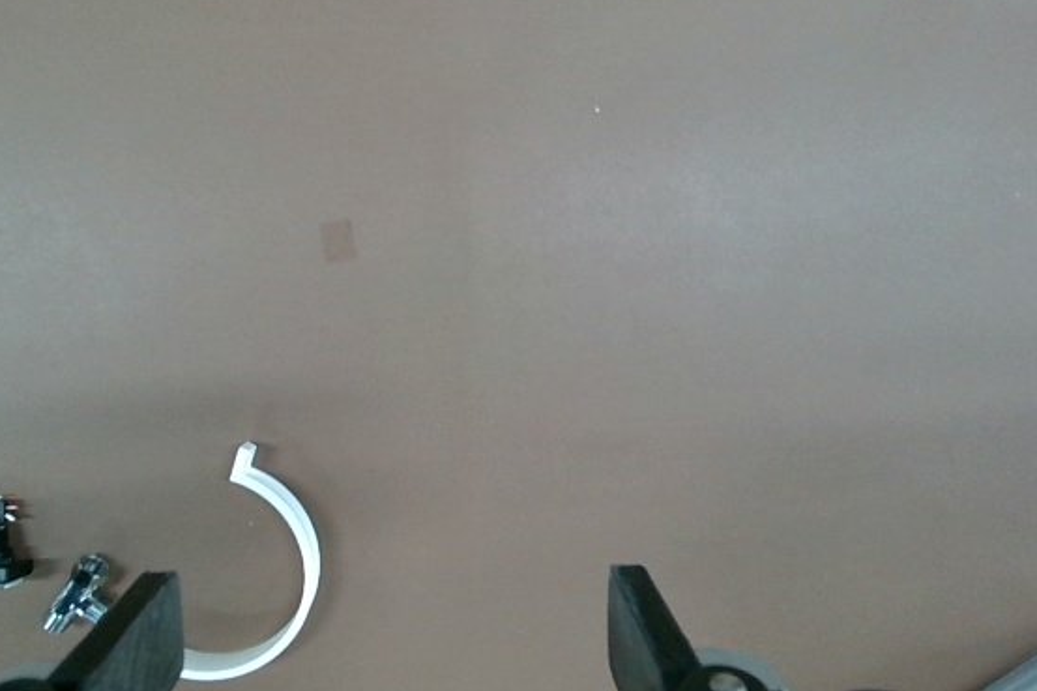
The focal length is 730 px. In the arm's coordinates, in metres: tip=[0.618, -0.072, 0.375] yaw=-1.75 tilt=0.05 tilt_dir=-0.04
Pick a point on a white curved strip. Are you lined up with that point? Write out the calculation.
White curved strip: pixel (309, 573)
Spot straight below the gripper: (434, 375)
Error right in the image ~ -0.095 m
Error up in the image ~ -0.144 m
Image right, in the arm's axes = (cos(yaw), sin(yaw)) = (cos(-1.75), sin(-1.75)) = (-0.178, -0.984)
Image up, in the arm's axes = (-sin(yaw), cos(yaw)) = (0.984, -0.178)
Move = error right * image right + error up * image up = -0.095 * (-0.178, -0.984) + (-0.144) * (0.984, -0.178) = (-0.125, 0.119) m
Target = tip + move = (0.618, -0.072) + (-0.125, 0.119) = (0.493, 0.047) m
Length of the move = sqrt((-0.125)**2 + 0.119**2) = 0.173 m
Lined up (within 0.02 m)? 0.173 >= 0.02, so no
